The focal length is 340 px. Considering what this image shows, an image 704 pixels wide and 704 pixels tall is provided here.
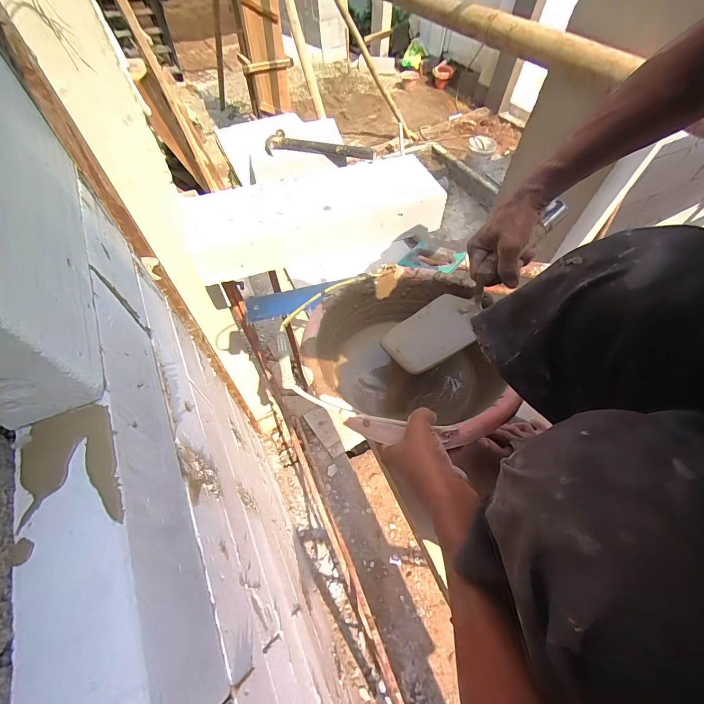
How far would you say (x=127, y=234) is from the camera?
768 millimetres

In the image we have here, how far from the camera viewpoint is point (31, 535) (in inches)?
12.84

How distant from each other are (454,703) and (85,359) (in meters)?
1.927

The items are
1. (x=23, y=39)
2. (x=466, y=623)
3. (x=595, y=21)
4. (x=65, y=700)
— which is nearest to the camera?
(x=466, y=623)

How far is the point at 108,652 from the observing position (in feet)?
0.933

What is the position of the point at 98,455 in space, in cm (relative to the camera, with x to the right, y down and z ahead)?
(-27.9, 11.4, 36.8)

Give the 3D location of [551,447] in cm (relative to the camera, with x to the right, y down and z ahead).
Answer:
(10.7, 5.1, 18.0)

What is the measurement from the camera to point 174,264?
987 millimetres

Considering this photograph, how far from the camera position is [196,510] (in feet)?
1.765

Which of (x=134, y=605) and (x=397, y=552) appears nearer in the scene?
(x=134, y=605)

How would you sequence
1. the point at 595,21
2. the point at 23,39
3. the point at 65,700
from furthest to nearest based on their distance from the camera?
the point at 595,21, the point at 23,39, the point at 65,700

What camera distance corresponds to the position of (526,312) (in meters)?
0.279

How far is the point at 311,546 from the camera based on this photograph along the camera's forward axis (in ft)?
5.602

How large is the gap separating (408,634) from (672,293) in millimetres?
1881

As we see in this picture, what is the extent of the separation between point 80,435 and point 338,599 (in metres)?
1.664

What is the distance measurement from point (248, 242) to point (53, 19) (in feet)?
1.350

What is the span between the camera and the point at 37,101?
54.5cm

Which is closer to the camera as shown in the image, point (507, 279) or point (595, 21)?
point (507, 279)

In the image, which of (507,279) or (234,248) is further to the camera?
(234,248)

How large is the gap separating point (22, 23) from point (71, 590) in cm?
78.0

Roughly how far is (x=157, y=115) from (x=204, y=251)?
209.7 centimetres

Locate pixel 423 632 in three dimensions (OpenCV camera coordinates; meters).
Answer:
(0.329, 1.286, 1.538)

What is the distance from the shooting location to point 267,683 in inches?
20.73
